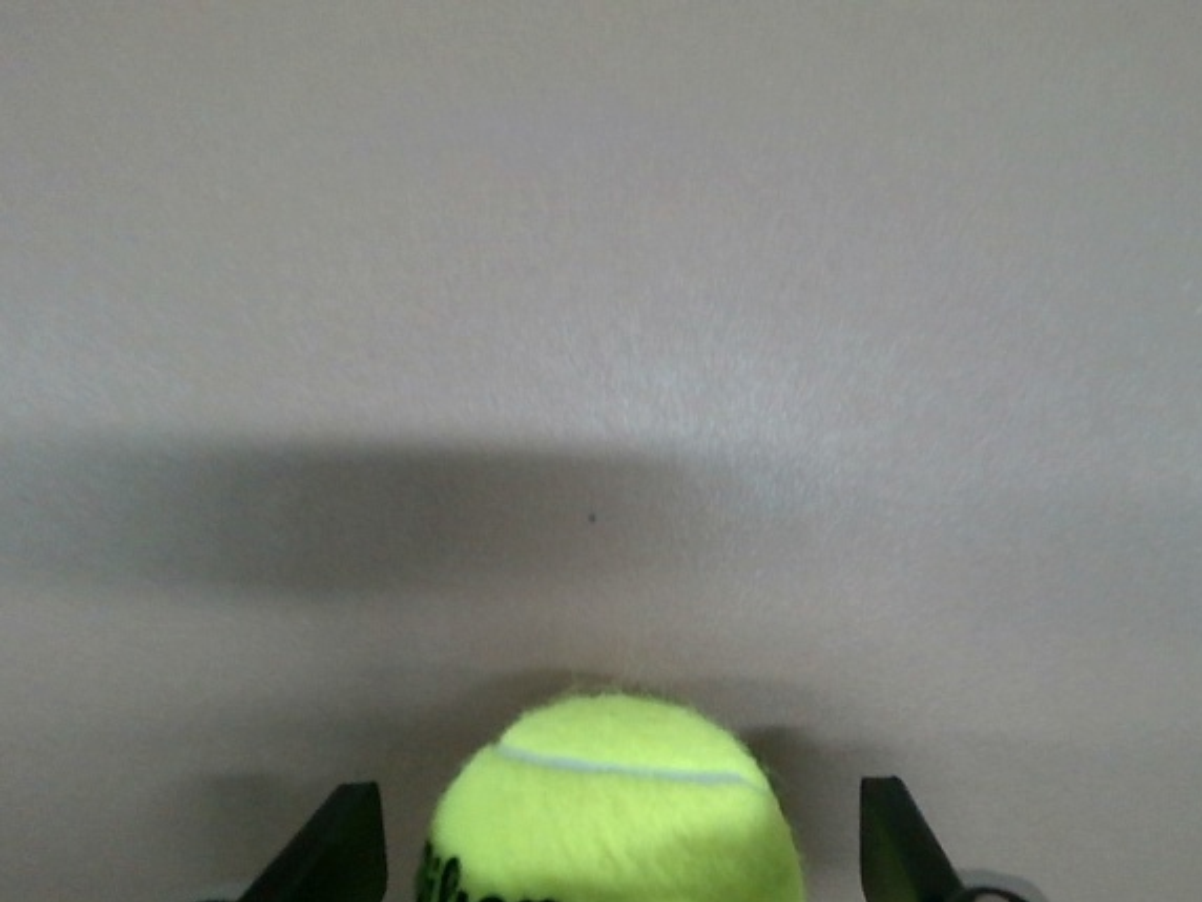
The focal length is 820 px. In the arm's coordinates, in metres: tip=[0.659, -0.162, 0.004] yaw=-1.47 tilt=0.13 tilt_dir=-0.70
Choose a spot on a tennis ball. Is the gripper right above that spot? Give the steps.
Tennis ball: at (610, 863)
Going straight down, the gripper lands at: (624, 804)
Error right in the image ≈ -0.003 m
Error up in the image ≈ 0.011 m, ignoring height (the point only appears below the landing spot because of the viewpoint)
Image right, in the arm's axes = (cos(yaw), sin(yaw)) = (cos(-1.47), sin(-1.47)) = (0.101, -0.995)
Image up, in the arm's axes = (-sin(yaw), cos(yaw)) = (0.995, 0.101)
Move = error right × image right + error up × image up = -0.003 × (0.101, -0.995) + 0.011 × (0.995, 0.101) = (0.011, 0.004) m
New position = tip + move = (0.659, -0.162) + (0.011, 0.004) = (0.670, -0.158) m
Length of the move = √(0.011² + 0.004²) = 0.012 m
Lined up (within 0.02 m)? 0.012 < 0.02, so yes
